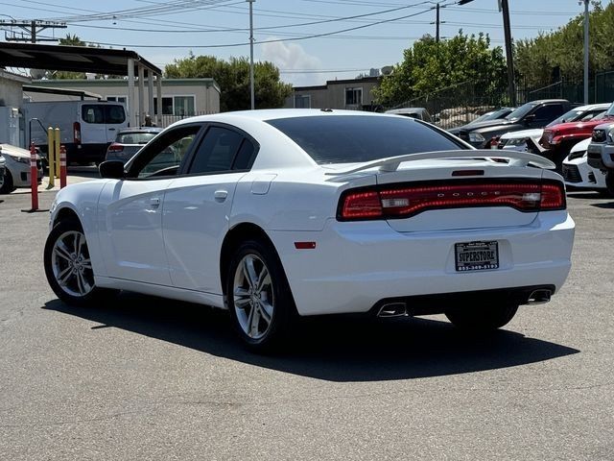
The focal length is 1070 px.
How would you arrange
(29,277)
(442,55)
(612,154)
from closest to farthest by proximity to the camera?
(29,277) → (612,154) → (442,55)

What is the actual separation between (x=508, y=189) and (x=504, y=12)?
122 ft

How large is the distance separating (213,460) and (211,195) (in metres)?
2.79

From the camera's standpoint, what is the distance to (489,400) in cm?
553

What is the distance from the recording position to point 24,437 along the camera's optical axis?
5039 mm

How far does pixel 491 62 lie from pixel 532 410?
211ft

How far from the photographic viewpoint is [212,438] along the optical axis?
4949mm

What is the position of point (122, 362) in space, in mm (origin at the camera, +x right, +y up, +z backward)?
(-1148, -820, -6684)

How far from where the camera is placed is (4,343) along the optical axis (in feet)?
24.1

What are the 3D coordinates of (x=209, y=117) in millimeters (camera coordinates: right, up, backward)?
(-699, 809, -7711)

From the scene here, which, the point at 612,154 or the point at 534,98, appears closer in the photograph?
the point at 612,154

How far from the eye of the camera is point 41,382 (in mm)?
6164

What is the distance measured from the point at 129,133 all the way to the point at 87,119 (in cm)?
957

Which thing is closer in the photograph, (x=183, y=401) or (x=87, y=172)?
(x=183, y=401)

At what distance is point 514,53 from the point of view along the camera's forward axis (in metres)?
65.1

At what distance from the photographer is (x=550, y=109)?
28.0 meters

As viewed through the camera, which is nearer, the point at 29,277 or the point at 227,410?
the point at 227,410

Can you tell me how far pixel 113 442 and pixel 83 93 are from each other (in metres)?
46.0

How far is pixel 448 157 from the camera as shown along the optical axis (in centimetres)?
641

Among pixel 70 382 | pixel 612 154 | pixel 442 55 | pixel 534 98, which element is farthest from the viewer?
pixel 442 55

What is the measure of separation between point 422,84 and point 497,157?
207ft

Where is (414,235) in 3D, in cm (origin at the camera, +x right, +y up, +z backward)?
(62, -3, -620)

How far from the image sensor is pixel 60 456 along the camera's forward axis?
4.71 meters
